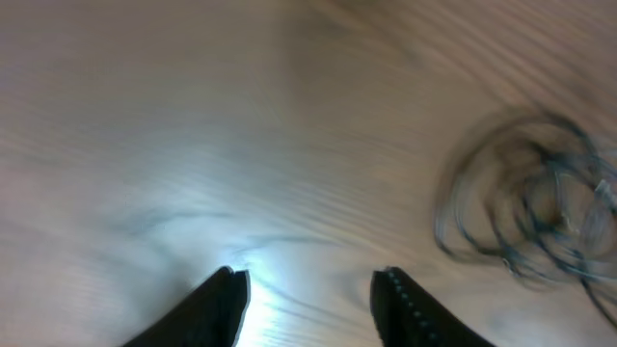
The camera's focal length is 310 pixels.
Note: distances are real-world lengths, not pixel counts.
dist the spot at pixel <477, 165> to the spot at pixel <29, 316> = 438 millimetres
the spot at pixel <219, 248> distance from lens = 288 millimetres
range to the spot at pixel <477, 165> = 315 millimetres
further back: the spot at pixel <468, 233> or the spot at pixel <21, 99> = the spot at pixel <468, 233>
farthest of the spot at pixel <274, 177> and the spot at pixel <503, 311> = the spot at pixel <503, 311>
